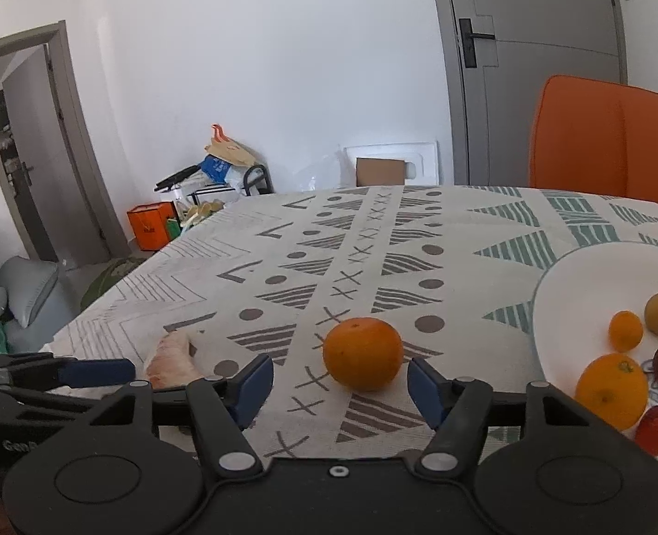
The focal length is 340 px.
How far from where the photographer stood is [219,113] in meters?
1.731

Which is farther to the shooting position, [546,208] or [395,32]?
[395,32]

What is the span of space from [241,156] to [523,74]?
55.55 inches

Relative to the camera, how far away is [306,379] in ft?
0.625

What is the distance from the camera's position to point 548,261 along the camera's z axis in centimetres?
23.6

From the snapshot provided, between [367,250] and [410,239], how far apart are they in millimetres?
40

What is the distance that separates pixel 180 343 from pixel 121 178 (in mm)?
2539

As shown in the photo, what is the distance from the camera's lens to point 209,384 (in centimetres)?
8.9

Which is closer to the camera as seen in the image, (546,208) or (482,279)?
(482,279)

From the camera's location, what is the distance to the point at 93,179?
204.9 centimetres

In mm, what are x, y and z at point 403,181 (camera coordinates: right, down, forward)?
(346, -405, 1553)

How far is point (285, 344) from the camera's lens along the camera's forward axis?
216mm

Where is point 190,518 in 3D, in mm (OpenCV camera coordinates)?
(-22, 38, 39)

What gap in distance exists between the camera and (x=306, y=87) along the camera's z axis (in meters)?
1.520

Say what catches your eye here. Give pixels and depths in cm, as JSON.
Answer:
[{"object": "white plate", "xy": [575, 298], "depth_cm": 16.3}, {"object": "orange", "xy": [362, 354], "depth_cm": 16.4}]

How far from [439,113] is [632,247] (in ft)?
4.630

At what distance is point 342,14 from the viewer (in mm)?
1266

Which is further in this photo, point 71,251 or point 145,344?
point 71,251
